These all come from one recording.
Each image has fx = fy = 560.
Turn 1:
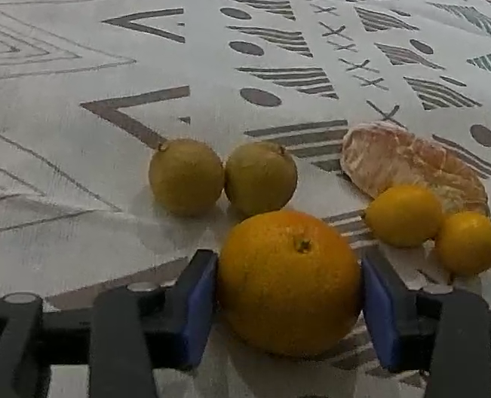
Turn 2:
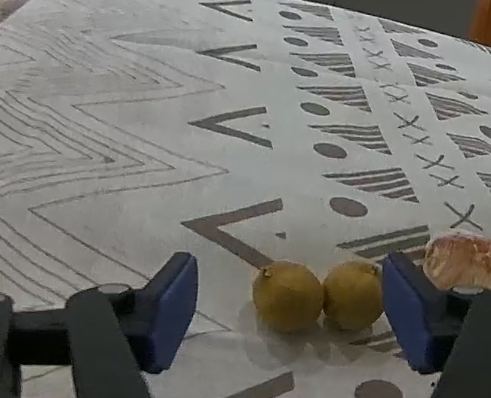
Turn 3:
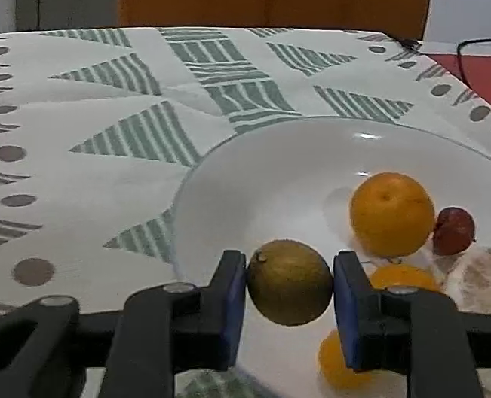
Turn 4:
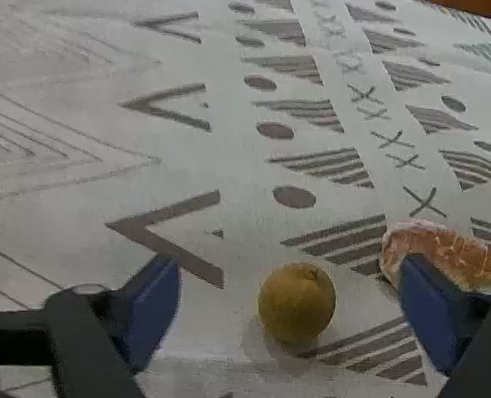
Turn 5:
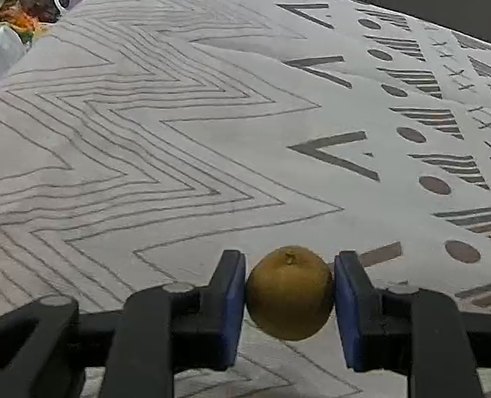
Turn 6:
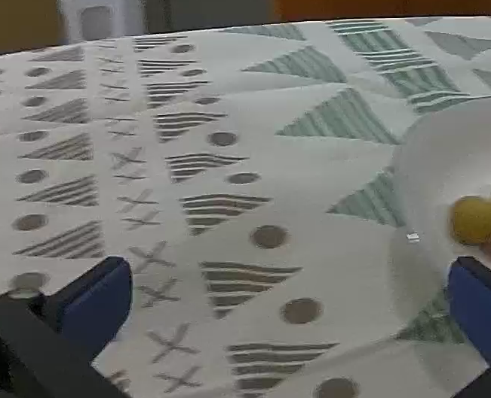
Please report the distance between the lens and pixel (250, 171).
around 33.5 centimeters
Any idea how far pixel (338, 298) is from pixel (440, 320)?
around 5.1 centimeters
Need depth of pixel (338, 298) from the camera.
around 26.8 centimeters
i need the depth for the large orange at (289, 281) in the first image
around 13.7 centimeters
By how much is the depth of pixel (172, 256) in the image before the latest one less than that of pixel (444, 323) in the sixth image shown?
4.7 centimeters
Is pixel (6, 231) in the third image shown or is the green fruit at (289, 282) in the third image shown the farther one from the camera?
pixel (6, 231) in the third image shown
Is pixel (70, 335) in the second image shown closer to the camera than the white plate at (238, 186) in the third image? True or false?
true
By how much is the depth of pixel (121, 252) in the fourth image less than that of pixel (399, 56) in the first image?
12.2 centimeters
